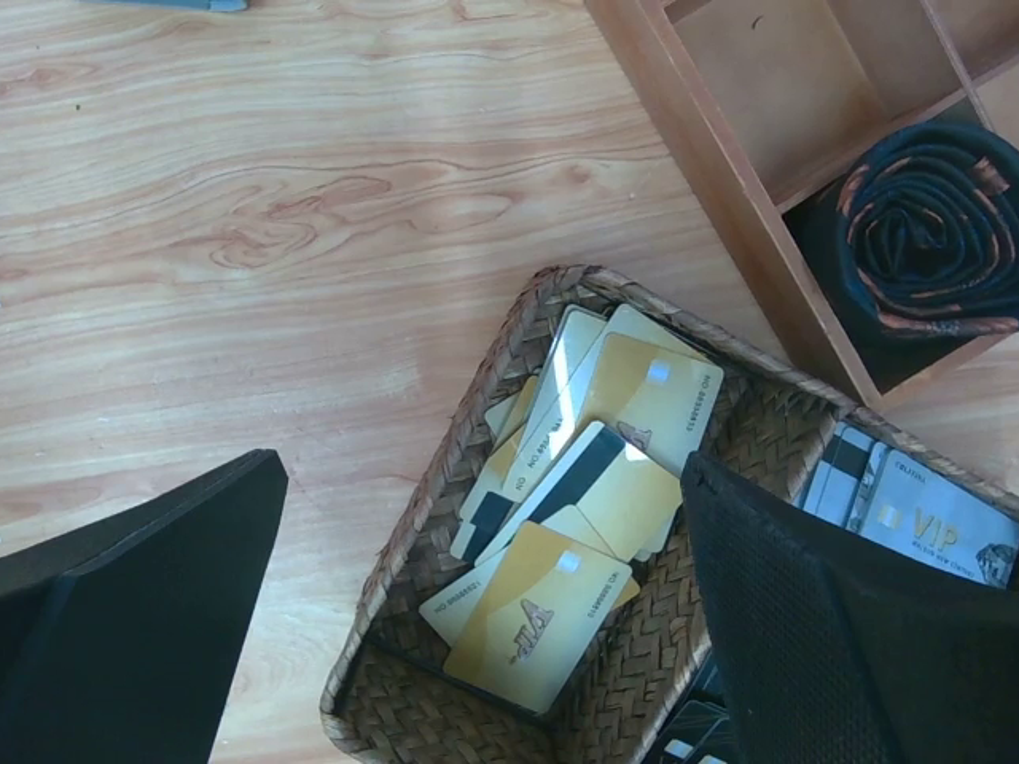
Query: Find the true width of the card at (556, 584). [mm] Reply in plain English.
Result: From the image, the width of the card at (556, 584) is estimated at 53 mm.
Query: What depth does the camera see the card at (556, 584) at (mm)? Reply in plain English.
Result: The card at (556, 584) lies at roughly 302 mm from the camera.
